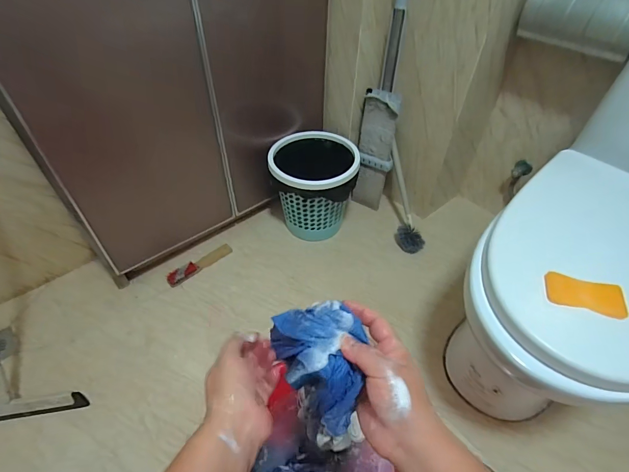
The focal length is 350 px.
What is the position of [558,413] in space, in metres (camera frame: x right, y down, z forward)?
(0.550, 0.400, 0.778)

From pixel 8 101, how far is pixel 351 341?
719 mm

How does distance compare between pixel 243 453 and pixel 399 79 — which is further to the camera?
pixel 399 79

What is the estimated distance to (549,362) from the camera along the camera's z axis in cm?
48.7

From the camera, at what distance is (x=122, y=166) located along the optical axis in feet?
2.853

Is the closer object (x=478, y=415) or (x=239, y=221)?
(x=478, y=415)

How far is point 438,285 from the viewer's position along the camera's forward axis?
98.6 cm

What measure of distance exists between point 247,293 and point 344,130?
0.593 metres

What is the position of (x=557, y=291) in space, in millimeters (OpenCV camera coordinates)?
(360, 83, 511)

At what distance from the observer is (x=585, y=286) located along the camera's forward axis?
503mm

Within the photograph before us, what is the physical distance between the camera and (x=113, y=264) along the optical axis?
91.9 centimetres

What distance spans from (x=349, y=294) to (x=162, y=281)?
562mm

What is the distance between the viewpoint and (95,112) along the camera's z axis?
0.779 meters

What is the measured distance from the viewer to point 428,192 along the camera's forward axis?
113.0 cm

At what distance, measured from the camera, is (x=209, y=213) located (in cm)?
110.5

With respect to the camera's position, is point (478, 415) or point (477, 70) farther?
point (477, 70)

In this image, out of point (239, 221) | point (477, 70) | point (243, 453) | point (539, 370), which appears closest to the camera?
point (243, 453)

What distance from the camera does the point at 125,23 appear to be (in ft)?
2.544

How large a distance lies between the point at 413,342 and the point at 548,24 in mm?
810

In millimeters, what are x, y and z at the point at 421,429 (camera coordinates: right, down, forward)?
(92, 166, 295)

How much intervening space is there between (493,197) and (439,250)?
12.20 inches

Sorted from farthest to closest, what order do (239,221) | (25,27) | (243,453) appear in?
(239,221)
(25,27)
(243,453)

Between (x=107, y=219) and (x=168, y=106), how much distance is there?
0.337 m
